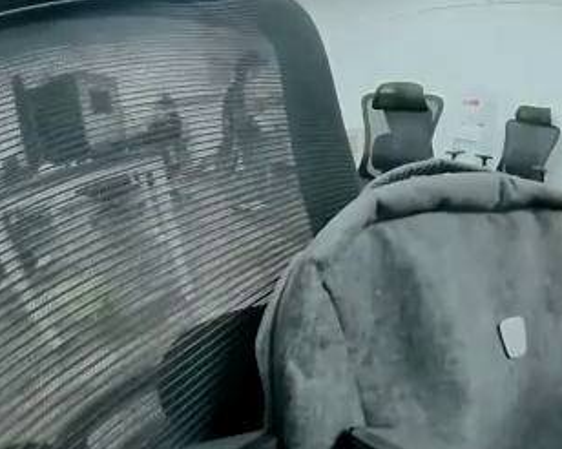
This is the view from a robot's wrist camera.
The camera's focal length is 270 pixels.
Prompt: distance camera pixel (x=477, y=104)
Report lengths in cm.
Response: About 227.5 cm.

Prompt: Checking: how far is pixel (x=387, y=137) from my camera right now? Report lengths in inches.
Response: About 69.0 in.

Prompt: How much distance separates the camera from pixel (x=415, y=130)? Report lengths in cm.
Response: About 165.7 cm.

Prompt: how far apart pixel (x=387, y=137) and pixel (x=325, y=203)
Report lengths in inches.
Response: About 69.1 in.

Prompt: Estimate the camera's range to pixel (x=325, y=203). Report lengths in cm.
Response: About 22.8 cm.

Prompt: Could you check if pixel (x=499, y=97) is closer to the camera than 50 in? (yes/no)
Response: No.

